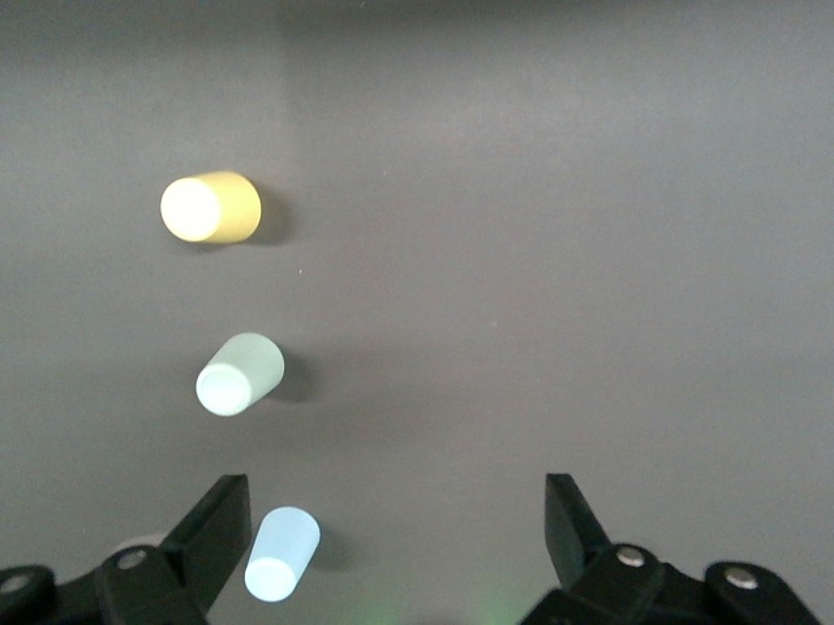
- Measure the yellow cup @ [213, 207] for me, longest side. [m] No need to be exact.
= 0.10
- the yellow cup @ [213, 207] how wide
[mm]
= 70
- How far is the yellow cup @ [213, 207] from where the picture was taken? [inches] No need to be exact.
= 18
